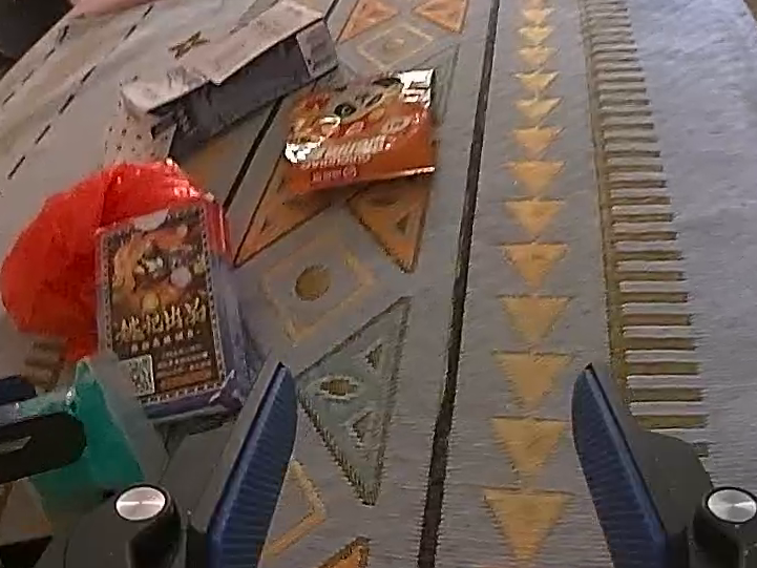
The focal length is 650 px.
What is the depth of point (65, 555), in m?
0.06
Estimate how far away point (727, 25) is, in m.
0.38
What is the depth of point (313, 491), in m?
0.21
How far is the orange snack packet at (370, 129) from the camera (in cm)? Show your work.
Physical size ≈ 8.1 cm
Edges: (284, 146), (435, 118)
Size in the image = sqrt((435 - 284)^2 + (146 - 118)^2) = 154 px
Depth = focal length * physical size / size in the image = 650 * 8.1 / 154 = 34.2 cm
